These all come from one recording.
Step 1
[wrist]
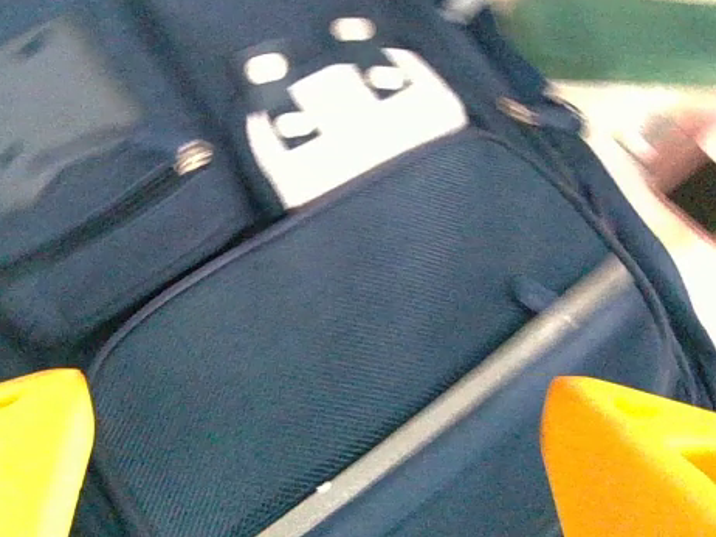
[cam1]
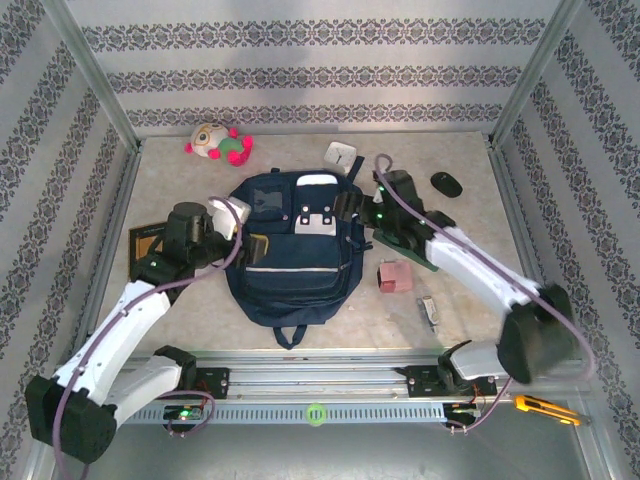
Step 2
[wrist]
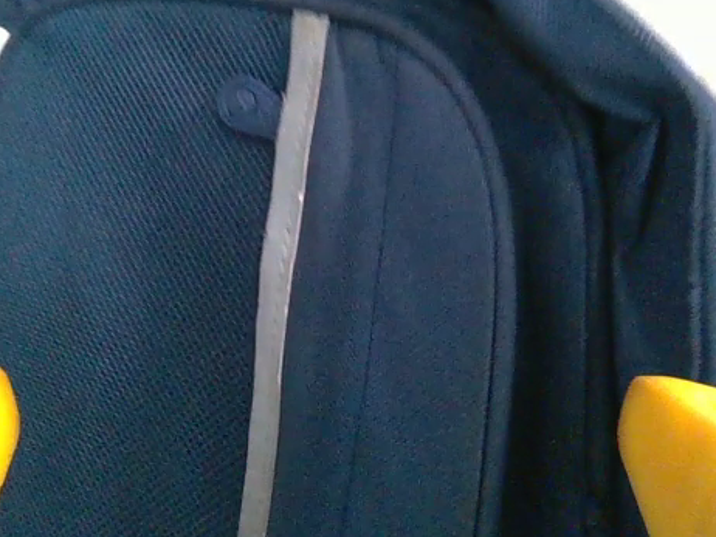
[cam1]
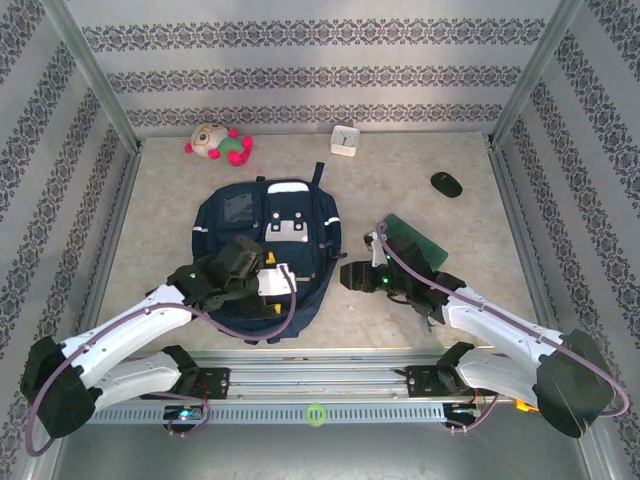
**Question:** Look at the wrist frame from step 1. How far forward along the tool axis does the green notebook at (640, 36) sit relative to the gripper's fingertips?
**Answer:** I'd say 35.8 cm.

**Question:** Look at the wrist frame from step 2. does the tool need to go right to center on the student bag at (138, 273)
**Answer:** no

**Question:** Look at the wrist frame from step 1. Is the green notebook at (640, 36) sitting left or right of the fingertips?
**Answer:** Hmm, right.

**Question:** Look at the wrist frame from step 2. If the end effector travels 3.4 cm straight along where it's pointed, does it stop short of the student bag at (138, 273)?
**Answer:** yes

